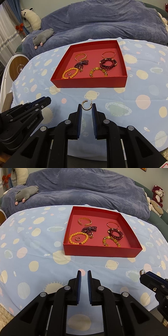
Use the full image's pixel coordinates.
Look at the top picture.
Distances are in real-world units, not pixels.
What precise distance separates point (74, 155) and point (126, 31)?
1.061 metres

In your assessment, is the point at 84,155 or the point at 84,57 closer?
the point at 84,155

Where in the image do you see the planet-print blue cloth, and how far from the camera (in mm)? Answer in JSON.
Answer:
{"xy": [145, 90], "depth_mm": 190}

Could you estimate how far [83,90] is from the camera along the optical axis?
0.253 meters

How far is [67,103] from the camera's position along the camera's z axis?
24.1 centimetres

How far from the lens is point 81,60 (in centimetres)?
35.4

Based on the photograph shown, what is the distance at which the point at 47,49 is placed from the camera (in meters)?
0.981

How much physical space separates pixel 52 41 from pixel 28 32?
40.87 inches

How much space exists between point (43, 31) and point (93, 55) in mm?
1249

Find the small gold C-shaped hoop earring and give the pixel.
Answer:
(86, 106)

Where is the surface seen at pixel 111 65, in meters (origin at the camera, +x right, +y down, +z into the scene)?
(0.099, -0.068, 0.269)

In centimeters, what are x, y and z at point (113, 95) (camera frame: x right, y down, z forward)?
(8.4, 3.2, 21.5)

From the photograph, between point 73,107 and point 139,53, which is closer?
point 73,107

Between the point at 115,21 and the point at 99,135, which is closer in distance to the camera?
the point at 99,135

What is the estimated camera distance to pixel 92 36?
31.27 inches

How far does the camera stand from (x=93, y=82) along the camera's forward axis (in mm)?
225

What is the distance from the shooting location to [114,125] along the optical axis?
0.213 ft

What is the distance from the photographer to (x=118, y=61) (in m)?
0.291

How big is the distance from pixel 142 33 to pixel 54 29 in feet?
4.741
